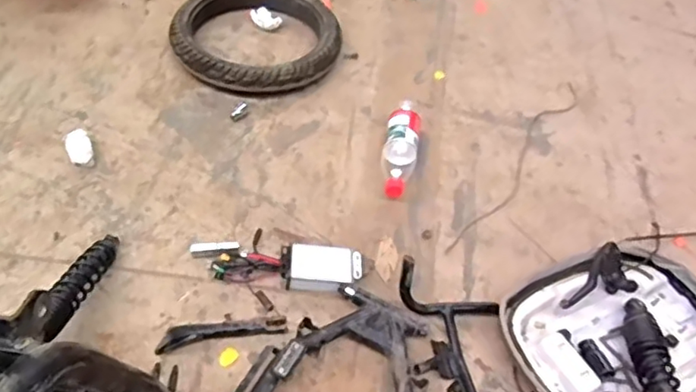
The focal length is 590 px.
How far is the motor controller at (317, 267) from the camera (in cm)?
94.6
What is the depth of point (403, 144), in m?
1.080
